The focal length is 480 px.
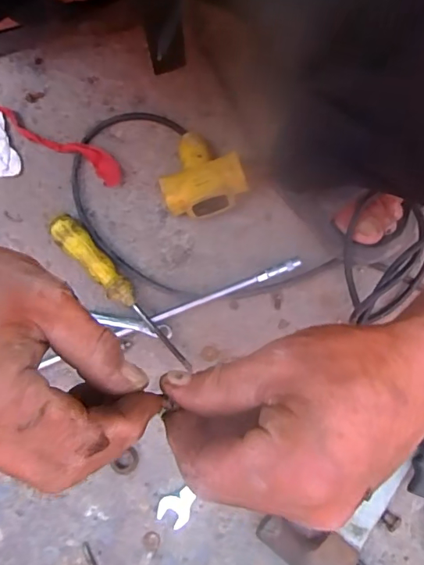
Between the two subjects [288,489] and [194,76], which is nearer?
[288,489]

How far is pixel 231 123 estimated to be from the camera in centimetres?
53.5

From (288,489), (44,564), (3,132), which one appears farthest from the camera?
(3,132)

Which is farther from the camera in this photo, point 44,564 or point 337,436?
point 44,564

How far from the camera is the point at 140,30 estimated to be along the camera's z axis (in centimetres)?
54.4

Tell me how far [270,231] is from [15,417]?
1.231 ft

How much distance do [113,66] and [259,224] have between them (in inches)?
9.84

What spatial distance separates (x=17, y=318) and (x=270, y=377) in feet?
0.36

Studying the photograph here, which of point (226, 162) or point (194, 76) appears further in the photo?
point (194, 76)

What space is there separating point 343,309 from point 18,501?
0.36m

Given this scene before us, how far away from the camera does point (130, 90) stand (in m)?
0.54

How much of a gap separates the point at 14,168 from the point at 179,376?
0.39 m

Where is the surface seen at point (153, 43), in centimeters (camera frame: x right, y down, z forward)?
(-6.7, -27.5, 54.6)

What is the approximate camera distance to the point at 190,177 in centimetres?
47.0

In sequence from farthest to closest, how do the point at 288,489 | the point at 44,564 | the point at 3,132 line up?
the point at 3,132 → the point at 44,564 → the point at 288,489

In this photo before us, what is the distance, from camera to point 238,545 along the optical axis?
1.437ft

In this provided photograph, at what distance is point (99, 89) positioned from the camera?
1.772ft

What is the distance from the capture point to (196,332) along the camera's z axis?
0.48 meters

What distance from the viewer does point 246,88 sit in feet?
1.74

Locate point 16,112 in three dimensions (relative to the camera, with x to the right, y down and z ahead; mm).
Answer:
(-221, -191, 532)

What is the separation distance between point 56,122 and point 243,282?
0.28 metres

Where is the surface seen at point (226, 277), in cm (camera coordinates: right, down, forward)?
(1.5, -0.5, 49.8)

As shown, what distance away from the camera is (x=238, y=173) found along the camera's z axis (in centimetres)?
46.9
